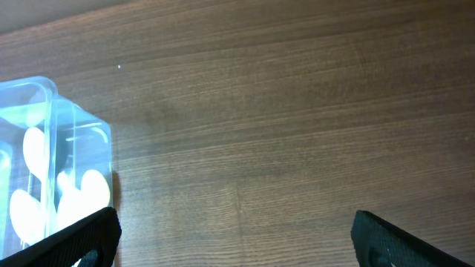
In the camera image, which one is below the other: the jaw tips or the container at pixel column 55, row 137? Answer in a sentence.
The jaw tips appear below the container at pixel column 55, row 137 in the camera image.

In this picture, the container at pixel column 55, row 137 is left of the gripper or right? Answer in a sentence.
Horizontally, the container is offset from the gripper to the left.

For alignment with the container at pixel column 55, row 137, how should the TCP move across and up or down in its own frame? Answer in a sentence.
In the gripper frame, pointing the fingers straight at the container at pixel column 55, row 137 calls for a shift of 22.3 cm left and 5.6 cm down.

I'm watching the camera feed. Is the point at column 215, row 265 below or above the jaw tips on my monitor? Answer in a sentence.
In the frame, the point at column 215, row 265 is below the jaw tips.

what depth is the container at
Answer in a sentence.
Seen from the camera, the container lies at a depth of 29.3 cm.

